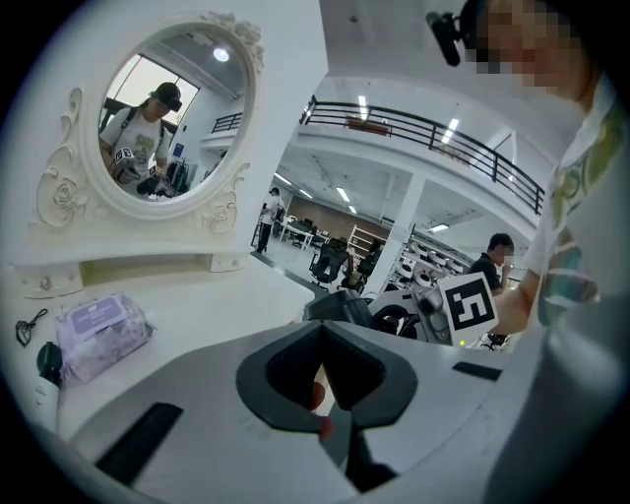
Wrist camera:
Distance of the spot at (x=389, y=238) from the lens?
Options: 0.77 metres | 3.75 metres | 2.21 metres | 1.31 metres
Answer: 2.21 metres
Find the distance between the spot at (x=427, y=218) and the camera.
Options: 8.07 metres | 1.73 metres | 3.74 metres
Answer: 3.74 metres
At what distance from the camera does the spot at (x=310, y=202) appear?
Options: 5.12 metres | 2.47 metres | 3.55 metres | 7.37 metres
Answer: 5.12 metres
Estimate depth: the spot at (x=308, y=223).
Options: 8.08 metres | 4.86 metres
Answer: 4.86 metres
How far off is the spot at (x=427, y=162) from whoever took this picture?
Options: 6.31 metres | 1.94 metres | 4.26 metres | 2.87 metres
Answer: 1.94 metres
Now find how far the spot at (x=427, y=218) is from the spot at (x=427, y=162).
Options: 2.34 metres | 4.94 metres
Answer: 2.34 metres
